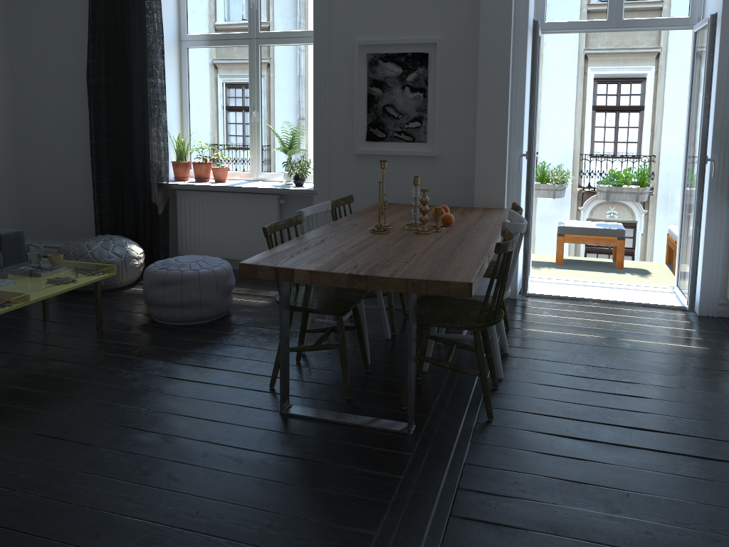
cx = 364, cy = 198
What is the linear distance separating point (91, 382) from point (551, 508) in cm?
230

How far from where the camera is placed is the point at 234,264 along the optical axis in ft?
18.5

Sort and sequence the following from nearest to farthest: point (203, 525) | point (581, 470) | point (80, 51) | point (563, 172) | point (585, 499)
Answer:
point (203, 525) → point (585, 499) → point (581, 470) → point (80, 51) → point (563, 172)

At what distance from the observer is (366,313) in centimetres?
438

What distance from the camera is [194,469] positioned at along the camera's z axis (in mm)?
2416

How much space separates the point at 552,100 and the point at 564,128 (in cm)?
61

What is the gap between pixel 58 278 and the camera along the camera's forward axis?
34.0 ft

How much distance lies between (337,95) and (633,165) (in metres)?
8.93

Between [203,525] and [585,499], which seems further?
[585,499]

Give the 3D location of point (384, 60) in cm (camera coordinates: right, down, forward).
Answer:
(15, -108, 490)

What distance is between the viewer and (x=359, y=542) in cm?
200

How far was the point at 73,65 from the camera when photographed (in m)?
5.77

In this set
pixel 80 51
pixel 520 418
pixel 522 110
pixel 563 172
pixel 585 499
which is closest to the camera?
pixel 585 499

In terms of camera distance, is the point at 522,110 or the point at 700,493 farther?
the point at 522,110

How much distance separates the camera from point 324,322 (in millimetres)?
3558

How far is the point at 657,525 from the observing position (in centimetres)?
210

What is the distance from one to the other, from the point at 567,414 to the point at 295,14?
4.08 metres

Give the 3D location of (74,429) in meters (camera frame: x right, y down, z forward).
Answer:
(-1.25, 0.99, 2.71)

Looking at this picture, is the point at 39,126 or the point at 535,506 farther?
the point at 39,126

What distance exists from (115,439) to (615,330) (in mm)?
3041

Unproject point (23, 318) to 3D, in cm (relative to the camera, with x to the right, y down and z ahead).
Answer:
(-229, 80, 421)

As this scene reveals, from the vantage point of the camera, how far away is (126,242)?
505cm

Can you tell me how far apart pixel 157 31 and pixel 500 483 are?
14.7 feet
